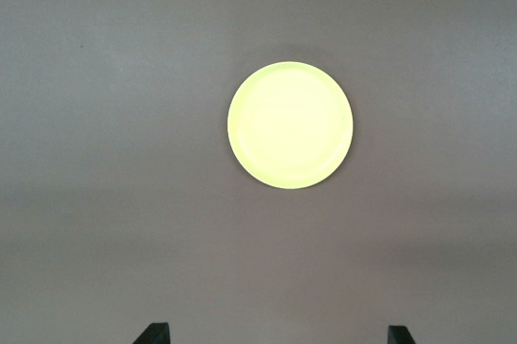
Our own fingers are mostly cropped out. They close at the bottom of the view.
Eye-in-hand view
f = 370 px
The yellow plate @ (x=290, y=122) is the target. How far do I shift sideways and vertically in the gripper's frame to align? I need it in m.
left: 0.010 meters, up: 0.130 meters
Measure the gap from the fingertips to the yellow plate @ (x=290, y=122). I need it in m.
0.433 meters
